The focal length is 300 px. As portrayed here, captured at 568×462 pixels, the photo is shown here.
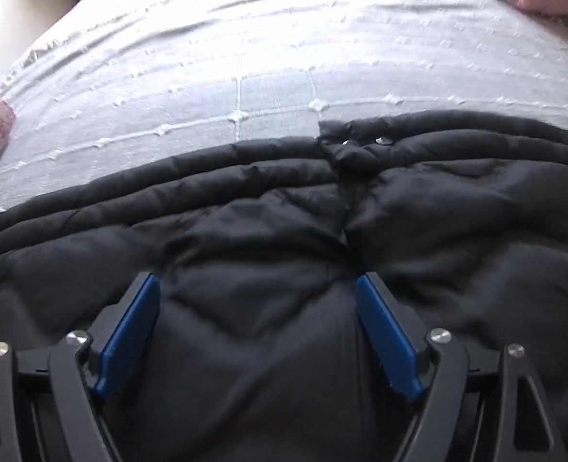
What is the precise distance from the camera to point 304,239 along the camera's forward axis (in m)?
0.134

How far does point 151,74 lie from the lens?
0.307 meters

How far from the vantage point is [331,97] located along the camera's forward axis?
0.246 metres

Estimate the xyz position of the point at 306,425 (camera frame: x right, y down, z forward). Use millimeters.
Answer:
(10, 73, 95)

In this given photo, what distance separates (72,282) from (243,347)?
0.297 ft

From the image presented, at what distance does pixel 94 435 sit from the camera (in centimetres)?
4.1

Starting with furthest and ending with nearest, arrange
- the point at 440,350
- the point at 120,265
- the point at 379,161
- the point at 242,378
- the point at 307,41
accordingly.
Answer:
1. the point at 307,41
2. the point at 379,161
3. the point at 120,265
4. the point at 242,378
5. the point at 440,350

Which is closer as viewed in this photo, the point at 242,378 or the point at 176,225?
the point at 242,378

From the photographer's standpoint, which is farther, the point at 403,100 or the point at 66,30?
the point at 66,30

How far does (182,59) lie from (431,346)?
38.7 centimetres

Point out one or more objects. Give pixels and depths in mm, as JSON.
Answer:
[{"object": "pale grey quilted cover", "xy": [268, 55], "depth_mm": 295}]

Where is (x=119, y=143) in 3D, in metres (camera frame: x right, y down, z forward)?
(-0.157, -0.082, 0.247)

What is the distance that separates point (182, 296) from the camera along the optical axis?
122 mm

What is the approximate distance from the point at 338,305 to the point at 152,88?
308 millimetres

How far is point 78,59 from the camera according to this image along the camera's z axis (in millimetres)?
388

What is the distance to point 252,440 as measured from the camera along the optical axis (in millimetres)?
93

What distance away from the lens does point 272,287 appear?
12.3 centimetres
